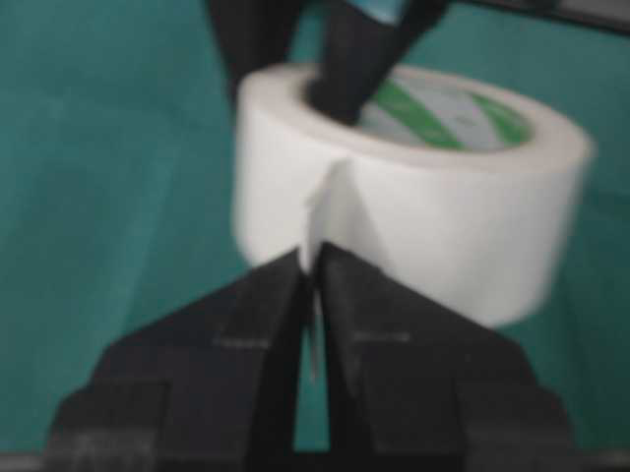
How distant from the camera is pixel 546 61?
1.790 feet

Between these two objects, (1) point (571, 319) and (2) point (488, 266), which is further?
(1) point (571, 319)

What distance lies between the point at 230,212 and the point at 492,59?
286 mm

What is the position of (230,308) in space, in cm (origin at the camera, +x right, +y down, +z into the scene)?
(-1.2, 1.0, 9.8)

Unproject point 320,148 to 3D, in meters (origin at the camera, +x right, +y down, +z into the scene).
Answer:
(0.002, -0.022, 0.143)

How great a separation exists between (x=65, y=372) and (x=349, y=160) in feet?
0.700

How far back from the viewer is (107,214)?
36.5cm

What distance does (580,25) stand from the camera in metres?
0.600

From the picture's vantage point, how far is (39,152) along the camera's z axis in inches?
15.28

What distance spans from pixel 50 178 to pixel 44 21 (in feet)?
0.550

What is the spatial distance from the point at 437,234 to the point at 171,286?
222mm

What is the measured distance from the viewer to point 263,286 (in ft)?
0.362

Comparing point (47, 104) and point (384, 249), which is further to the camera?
point (47, 104)

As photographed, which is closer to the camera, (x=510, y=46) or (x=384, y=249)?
(x=384, y=249)

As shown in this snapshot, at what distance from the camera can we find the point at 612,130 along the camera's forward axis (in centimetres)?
49.3

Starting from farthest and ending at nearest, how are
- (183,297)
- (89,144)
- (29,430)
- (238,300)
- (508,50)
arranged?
(508,50) > (89,144) > (183,297) > (29,430) > (238,300)

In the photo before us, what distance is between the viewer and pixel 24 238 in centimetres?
34.5

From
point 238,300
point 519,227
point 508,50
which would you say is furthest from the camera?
point 508,50

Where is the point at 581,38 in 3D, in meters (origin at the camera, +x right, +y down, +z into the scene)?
(0.245, -0.188, 0.581)

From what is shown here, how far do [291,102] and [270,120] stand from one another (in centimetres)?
1.1

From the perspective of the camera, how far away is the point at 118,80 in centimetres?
44.4

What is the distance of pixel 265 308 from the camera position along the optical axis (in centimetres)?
9.8

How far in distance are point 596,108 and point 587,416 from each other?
0.283 meters
